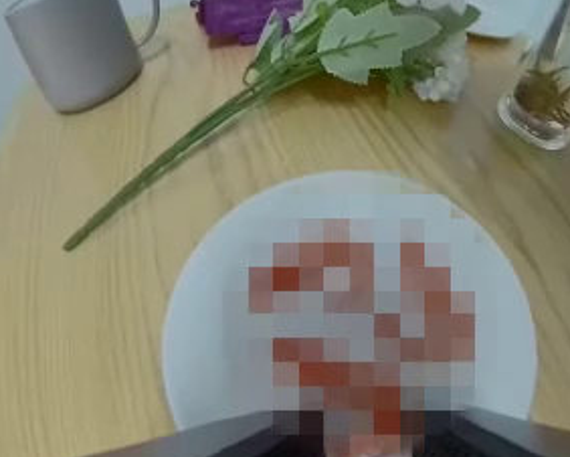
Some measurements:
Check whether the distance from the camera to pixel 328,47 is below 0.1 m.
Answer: No.
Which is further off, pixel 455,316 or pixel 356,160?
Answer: Pixel 356,160.
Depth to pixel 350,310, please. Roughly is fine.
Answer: 0.12 m.
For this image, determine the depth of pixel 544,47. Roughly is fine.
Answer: 0.14 m.
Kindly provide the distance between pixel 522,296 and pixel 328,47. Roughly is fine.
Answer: 0.17 m.
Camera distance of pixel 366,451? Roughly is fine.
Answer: 0.10 m.
